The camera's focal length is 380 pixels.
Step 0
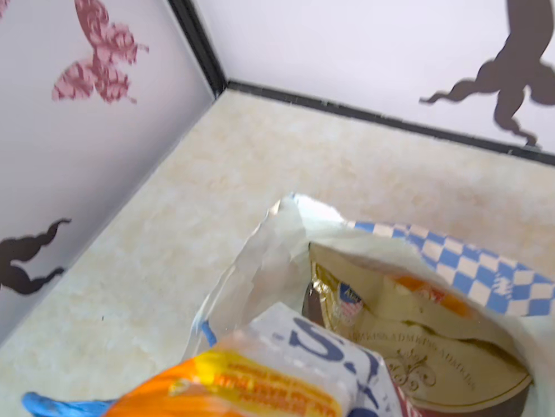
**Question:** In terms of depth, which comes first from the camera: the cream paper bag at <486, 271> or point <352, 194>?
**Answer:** cream paper bag at <486, 271>

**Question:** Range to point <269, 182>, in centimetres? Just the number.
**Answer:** 64

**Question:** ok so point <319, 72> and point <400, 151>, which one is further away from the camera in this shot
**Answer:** point <319, 72>

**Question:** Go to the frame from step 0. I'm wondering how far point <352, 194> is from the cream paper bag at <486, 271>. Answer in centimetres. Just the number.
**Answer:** 36

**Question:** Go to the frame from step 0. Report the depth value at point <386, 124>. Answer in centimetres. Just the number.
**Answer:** 65

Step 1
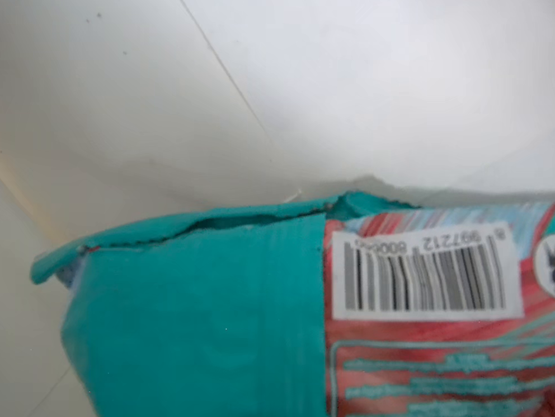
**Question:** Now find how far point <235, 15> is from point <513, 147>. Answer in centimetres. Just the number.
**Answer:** 6

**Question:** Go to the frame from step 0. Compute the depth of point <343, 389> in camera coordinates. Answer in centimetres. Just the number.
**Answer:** 8

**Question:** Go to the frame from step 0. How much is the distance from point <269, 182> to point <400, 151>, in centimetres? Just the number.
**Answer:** 22

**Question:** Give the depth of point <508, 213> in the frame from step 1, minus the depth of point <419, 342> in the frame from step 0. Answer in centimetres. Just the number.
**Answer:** -20

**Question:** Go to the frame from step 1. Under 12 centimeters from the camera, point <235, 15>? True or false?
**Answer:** True

